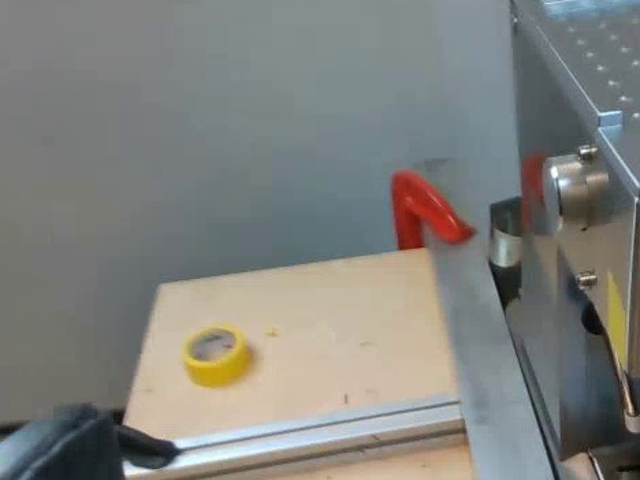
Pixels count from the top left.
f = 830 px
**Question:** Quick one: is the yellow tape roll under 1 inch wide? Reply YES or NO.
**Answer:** NO

